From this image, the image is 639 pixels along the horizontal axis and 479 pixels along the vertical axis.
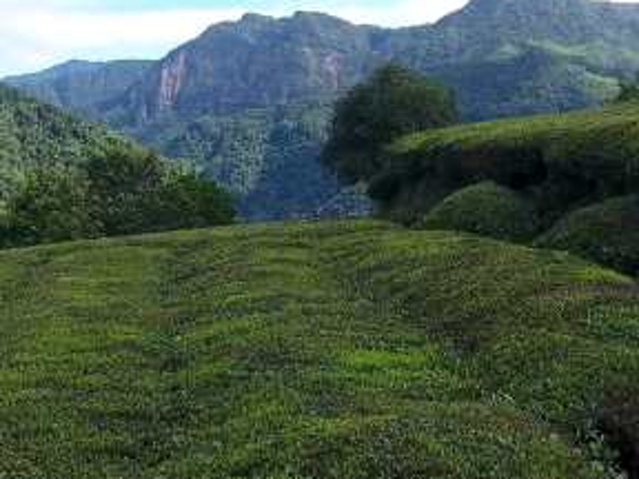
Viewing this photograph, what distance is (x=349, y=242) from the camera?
3962 cm

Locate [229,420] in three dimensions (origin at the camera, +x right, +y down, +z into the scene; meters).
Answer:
(-1.52, 3.04, 17.04)

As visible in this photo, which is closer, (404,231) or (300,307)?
(300,307)

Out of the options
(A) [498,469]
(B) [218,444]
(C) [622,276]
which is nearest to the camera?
(A) [498,469]

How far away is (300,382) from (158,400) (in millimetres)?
2731

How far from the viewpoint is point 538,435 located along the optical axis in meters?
14.9

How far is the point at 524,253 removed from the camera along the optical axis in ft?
96.4

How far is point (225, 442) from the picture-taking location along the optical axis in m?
16.0

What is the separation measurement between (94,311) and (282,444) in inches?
574

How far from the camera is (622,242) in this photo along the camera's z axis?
94.6ft

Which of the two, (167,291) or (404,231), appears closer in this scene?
(167,291)

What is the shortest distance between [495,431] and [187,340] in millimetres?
10420

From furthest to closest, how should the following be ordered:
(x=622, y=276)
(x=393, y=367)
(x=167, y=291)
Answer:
(x=167, y=291), (x=622, y=276), (x=393, y=367)

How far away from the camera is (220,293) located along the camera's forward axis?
2953 centimetres

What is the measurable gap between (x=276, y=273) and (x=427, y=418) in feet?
57.4

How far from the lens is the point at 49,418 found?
18.2m

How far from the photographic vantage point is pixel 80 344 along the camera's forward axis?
23791 millimetres

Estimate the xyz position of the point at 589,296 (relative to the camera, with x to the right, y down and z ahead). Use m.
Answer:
(5.83, 1.23, 22.80)

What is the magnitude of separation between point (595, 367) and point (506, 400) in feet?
7.11

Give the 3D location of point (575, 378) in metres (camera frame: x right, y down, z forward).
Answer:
(4.25, 2.32, 17.47)

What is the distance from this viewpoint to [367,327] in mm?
23358

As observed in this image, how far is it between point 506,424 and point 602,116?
30.6 metres

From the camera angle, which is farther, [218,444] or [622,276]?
[622,276]
